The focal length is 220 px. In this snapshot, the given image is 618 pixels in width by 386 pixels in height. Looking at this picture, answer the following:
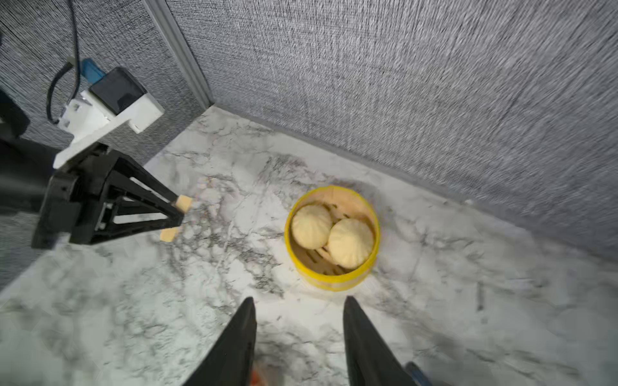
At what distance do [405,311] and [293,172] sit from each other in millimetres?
341

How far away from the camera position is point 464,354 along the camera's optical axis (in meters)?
0.305

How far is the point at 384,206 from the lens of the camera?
17.50 inches

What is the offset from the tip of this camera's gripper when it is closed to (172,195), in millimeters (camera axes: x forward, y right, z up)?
(168, -154, 38)

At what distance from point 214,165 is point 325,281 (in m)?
0.417

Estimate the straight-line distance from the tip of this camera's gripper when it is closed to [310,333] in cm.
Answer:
30.6

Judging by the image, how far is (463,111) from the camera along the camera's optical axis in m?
0.358

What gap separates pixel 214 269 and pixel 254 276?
0.085 meters

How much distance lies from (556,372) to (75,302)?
0.802 m

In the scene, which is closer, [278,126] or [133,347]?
[133,347]

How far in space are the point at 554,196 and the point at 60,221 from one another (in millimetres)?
645

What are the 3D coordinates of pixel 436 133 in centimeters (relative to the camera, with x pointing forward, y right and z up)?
(40.7, 25.7, 9.1)

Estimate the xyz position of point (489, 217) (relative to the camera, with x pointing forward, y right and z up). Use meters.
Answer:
(0.400, 0.350, -0.056)

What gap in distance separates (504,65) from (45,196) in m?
0.512

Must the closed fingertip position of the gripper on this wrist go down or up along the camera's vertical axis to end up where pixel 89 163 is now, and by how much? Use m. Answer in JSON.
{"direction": "up", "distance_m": 0.068}

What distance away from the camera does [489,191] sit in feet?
1.372

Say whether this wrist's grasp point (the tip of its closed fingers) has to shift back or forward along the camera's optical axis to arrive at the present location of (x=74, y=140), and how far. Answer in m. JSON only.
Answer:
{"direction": "forward", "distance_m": 0.097}

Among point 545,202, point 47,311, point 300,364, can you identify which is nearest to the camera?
point 300,364

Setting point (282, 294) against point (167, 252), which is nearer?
point (282, 294)

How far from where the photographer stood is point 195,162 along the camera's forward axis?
0.600m

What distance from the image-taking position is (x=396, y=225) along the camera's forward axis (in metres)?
0.418

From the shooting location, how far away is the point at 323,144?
1.872ft

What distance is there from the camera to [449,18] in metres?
0.290

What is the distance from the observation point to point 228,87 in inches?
27.32

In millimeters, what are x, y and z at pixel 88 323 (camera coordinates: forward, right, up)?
(410, -402, -246)

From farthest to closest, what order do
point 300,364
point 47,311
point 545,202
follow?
point 47,311 → point 545,202 → point 300,364

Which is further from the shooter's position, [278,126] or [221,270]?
[278,126]
